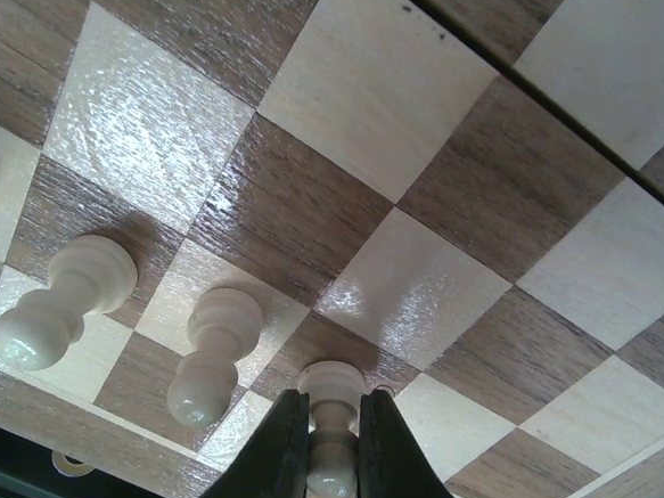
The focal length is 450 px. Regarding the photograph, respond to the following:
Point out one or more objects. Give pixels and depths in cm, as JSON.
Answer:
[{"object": "cream pawn", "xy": [334, 435], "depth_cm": 8.6}]

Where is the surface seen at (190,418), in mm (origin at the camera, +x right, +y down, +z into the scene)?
(-24, 29, 76)

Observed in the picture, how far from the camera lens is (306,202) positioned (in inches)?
3.37

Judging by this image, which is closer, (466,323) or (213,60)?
(213,60)

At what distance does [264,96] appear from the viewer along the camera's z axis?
77 mm

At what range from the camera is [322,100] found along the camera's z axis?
7.7 cm

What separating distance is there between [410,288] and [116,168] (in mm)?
63

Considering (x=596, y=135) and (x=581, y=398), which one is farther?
(x=581, y=398)

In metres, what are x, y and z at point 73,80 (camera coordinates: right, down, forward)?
(-0.045, -0.029, 0.078)

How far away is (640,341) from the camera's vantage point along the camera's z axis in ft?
0.32

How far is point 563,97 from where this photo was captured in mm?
75

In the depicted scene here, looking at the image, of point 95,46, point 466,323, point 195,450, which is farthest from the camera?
point 195,450

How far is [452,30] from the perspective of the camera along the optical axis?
0.07 meters

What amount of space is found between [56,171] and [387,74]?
0.07m

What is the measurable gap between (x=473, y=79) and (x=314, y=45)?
27 mm

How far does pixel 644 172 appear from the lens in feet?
0.26

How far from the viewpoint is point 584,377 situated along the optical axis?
4.00 inches
